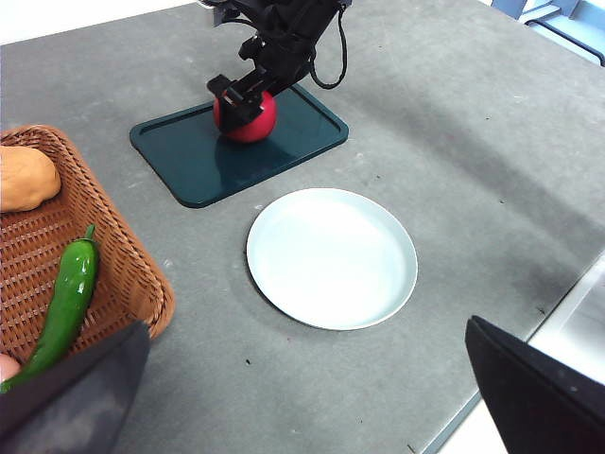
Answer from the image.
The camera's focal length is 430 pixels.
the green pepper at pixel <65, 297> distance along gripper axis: 220 mm.
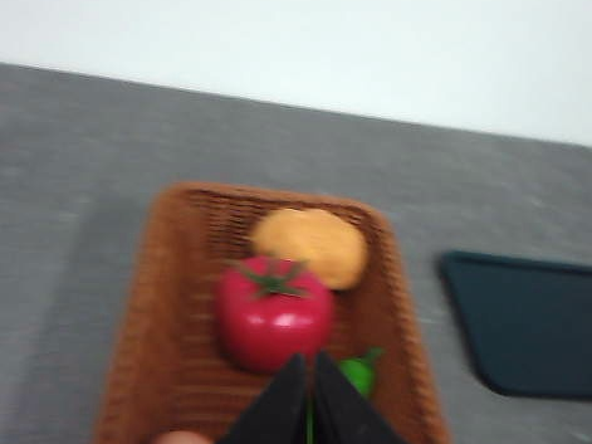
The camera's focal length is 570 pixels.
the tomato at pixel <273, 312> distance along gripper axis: 221 mm.
